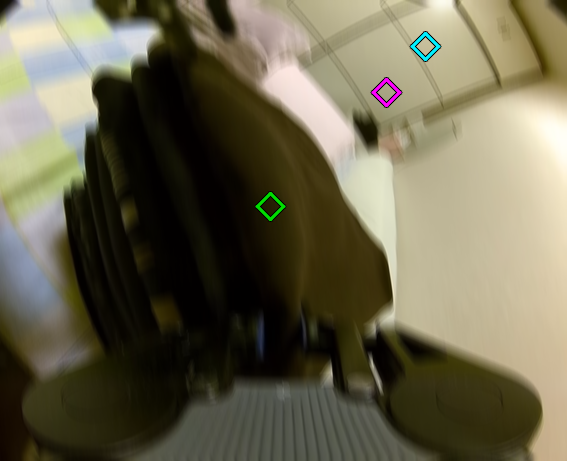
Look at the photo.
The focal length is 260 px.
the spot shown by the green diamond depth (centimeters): 12.1
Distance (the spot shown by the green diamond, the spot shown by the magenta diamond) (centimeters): 196.0
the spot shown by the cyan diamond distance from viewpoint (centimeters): 126.0
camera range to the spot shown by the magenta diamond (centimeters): 156.6
